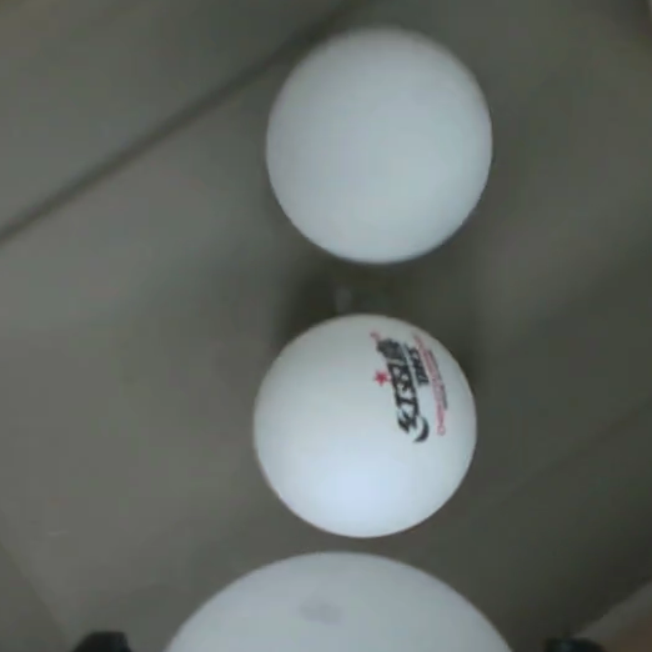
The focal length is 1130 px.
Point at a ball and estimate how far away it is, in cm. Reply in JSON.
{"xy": [377, 141], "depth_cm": 18.4}
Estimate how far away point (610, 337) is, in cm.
22.3
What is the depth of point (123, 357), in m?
0.218
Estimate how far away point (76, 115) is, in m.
0.216
